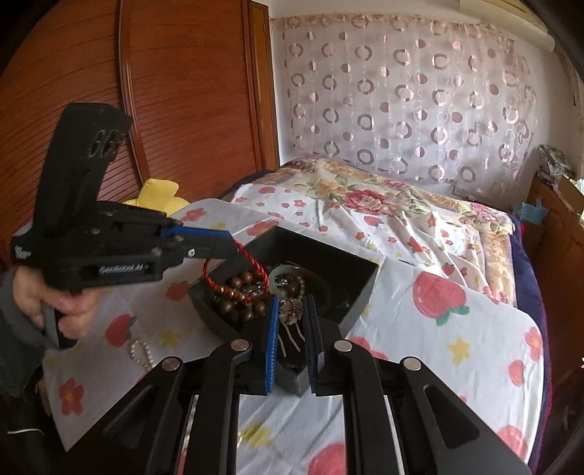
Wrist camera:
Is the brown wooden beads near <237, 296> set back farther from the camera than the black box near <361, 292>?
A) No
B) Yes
B
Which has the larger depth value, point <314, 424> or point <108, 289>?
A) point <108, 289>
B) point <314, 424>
A
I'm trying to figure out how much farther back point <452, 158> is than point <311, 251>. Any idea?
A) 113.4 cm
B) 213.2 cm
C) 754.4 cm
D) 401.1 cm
A
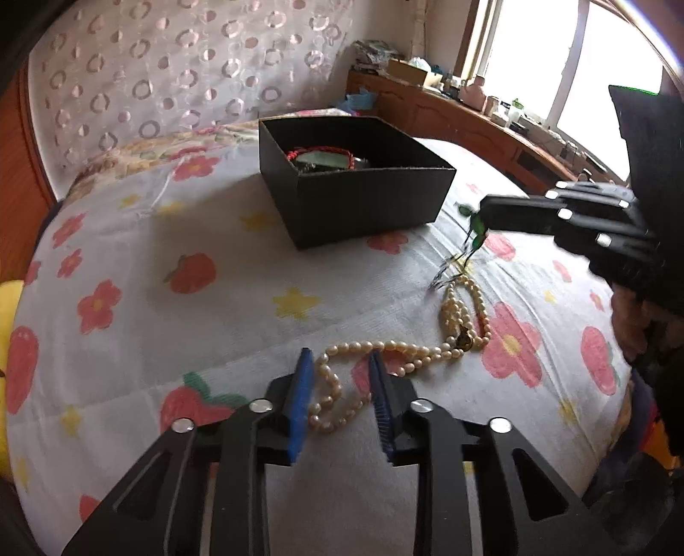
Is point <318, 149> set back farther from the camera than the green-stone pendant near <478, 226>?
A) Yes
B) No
A
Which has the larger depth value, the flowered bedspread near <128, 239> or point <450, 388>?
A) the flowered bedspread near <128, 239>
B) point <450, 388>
A
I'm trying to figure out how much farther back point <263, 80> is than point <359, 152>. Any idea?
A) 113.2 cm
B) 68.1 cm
A
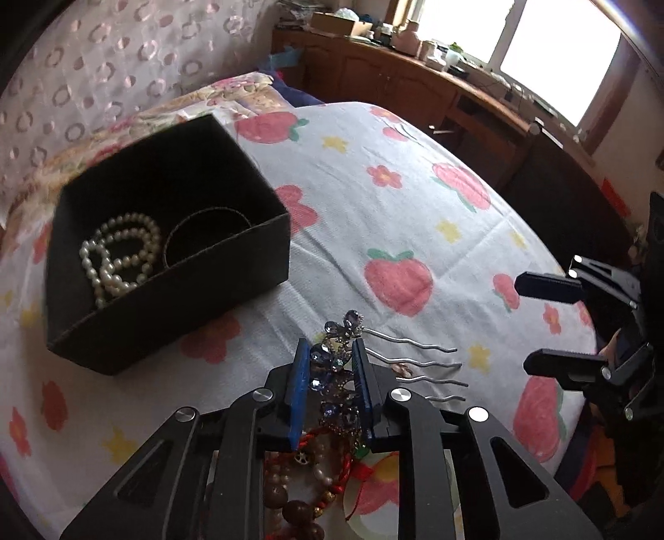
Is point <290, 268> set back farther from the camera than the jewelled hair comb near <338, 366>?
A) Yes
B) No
A
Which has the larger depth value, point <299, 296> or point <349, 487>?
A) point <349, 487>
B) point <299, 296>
B
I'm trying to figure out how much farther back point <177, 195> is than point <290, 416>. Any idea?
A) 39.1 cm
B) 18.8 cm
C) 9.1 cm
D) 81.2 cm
C
